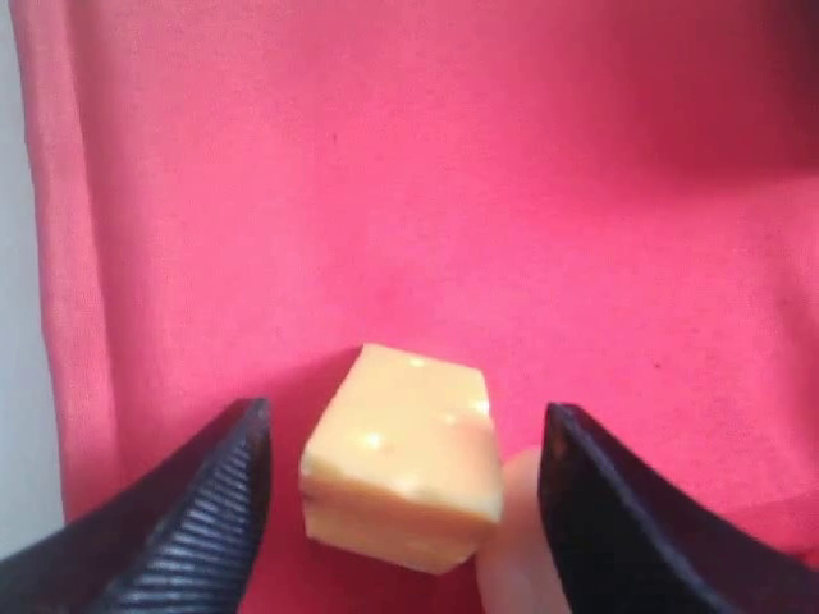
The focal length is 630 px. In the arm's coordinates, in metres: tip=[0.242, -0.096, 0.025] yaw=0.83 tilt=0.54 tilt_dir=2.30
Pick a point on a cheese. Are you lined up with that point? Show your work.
Cheese: pixel (403, 475)
Spot straight below the gripper: (416, 446)
Error right in the picture ≈ -0.003 m
Error up in the picture ≈ -0.004 m
Picture right, in the arm's axes = (cos(yaw), sin(yaw)) = (cos(0.83), sin(0.83)) = (0.675, 0.738)
Picture up, in the arm's axes = (-sin(yaw), cos(yaw)) = (-0.738, 0.675)
Move = error right × picture right + error up × picture up = -0.003 × (0.675, 0.738) + (-0.004) × (-0.738, 0.675) = (0.001, -0.005) m
New position = tip + move = (0.242, -0.096) + (0.001, -0.005) = (0.243, -0.101) m
Length of the move = √(0.001² + (-0.005)²) = 0.005 m
Lined up (within 0.02 m)? 0.005 < 0.02, so yes
